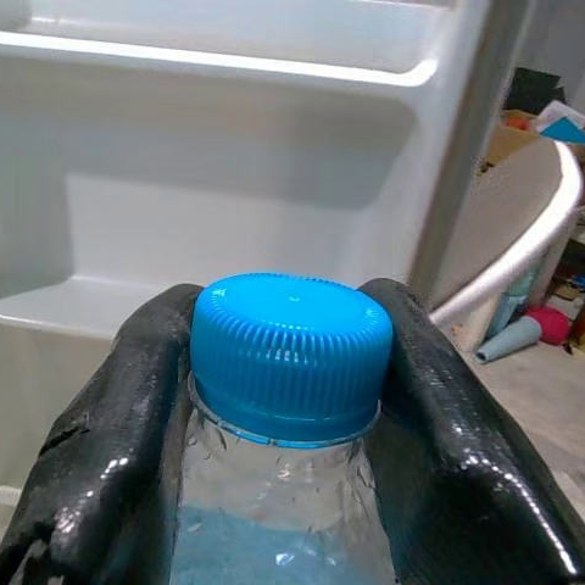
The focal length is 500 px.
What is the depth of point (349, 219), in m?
0.382
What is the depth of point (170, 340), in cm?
7.3
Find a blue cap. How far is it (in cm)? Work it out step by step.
Location: (291, 350)
Endpoints: (192, 347), (386, 369)
Apparent size = sqrt((386 - 192)^2 + (369 - 347)^2) = 195 px
True size ≈ 2.8 cm
Distance = focal length * true size / apparent size = 500 * 2.8 / 195 = 7.2 cm
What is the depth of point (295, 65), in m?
0.294
